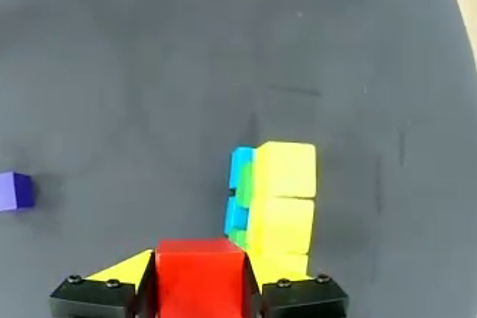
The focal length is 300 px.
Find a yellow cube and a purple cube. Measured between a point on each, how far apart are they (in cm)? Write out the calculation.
Yellow cube: pixel (284, 168), depth ≈ 16.1 cm
Purple cube: pixel (9, 187), depth ≈ 20.0 cm
Offset in the image plane ≈ 20.1 cm
Depth offset = 20.0 − 16.1 = 3.9 cm
Distance = √(offset in the image plane² + depth offset²) = √(20.1² + 3.9²) = 20.5 cm
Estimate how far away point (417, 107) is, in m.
0.273
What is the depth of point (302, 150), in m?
0.164
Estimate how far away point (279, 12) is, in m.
0.280
